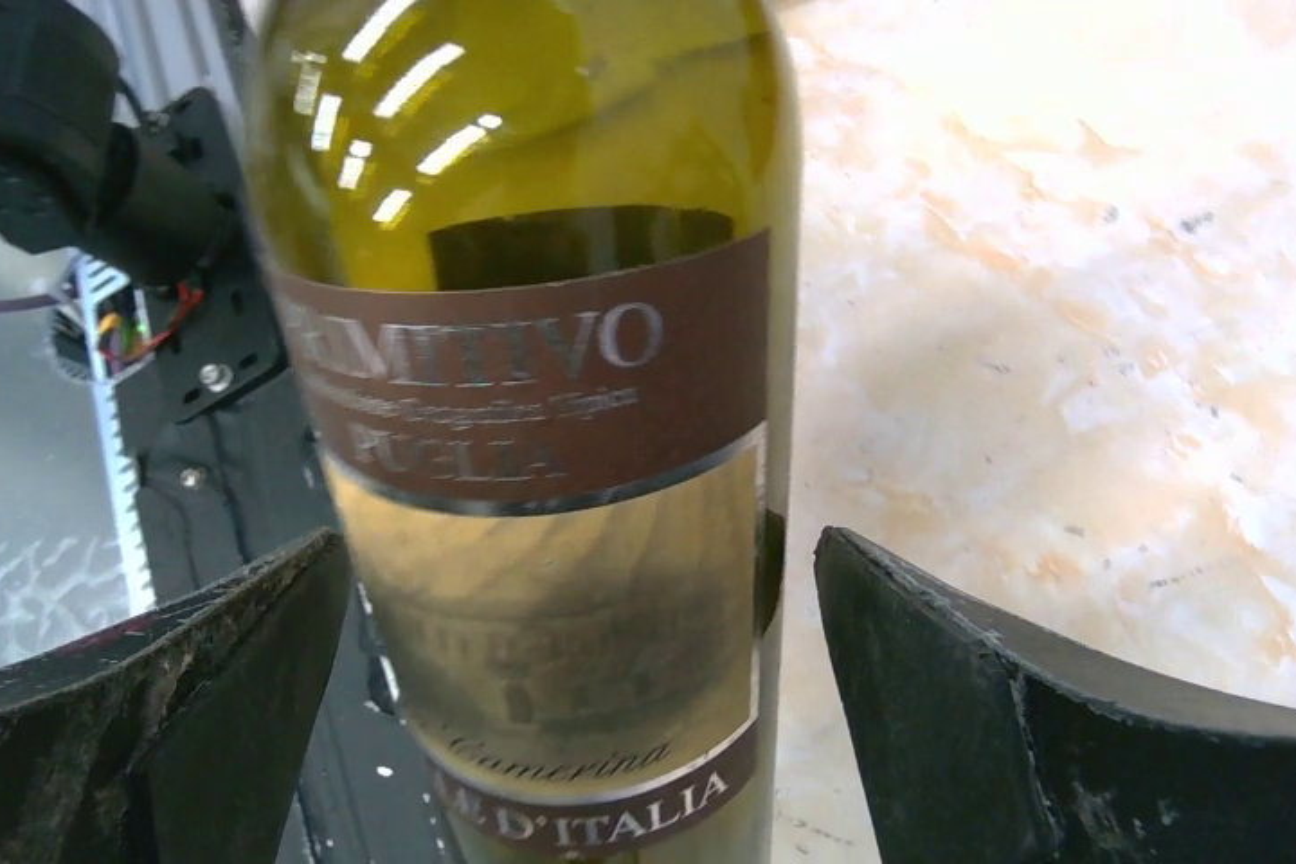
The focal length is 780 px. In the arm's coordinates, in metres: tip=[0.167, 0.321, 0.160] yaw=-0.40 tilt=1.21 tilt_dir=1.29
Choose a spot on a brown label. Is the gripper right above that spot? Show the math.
Brown label: at (548, 396)
Where the gripper would land: (582, 544)
Gap right in the image ≈ 0.018 m (measured parallel to the ground, though from here the point appears left of the landing spot)
Gap up in the image ≈ 0.004 m
Image right, in the arm's axes = (cos(yaw), sin(yaw)) = (cos(-0.40), sin(-0.40)) = (0.921, -0.389)
Image up, in the arm's axes = (-sin(yaw), cos(yaw)) = (0.389, 0.921)
Move = gap right · image right + gap up · image up = 0.018 · (0.921, -0.389) + 0.004 · (0.389, 0.921) = (0.018, -0.003) m
Goal = tip + move = (0.167, 0.321) + (0.018, -0.003) = (0.185, 0.318) m
Distance to move = √(0.018² + (-0.003)²) = 0.018 m
Lined up (within 0.02 m)? 0.018 < 0.02, so yes
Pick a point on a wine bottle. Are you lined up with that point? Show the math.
Wine bottle: at (526, 153)
Where the gripper would land: (582, 544)
Gap right in the image ≈ 0.020 m (measured parallel to the ground, though from here the point appears left of the landing spot)
Gap up in the image ≈ 0.026 m
Image right, in the arm's axes = (cos(yaw), sin(yaw)) = (cos(-0.40), sin(-0.40)) = (0.921, -0.389)
Image up, in the arm's axes = (-sin(yaw), cos(yaw)) = (0.389, 0.921)
Move = gap right · image right + gap up · image up = 0.020 · (0.921, -0.389) + 0.026 · (0.389, 0.921) = (0.029, 0.016) m
Goal = tip + move = (0.167, 0.321) + (0.029, 0.016) = (0.196, 0.337) m
Distance to move = √(0.029² + 0.016²) = 0.033 m
Lined up (within 0.02 m)? 0.033 ≥ 0.02, so no
